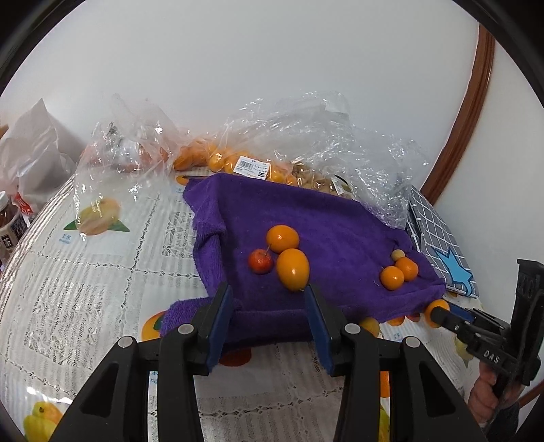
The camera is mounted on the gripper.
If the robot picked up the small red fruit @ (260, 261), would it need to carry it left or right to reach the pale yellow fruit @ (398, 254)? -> right
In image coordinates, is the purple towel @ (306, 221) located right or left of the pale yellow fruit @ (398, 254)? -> left
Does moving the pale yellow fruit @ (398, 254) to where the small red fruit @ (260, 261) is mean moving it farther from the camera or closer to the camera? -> closer
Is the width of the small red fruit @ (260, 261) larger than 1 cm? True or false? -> true
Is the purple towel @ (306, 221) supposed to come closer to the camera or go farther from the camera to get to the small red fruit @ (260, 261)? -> closer
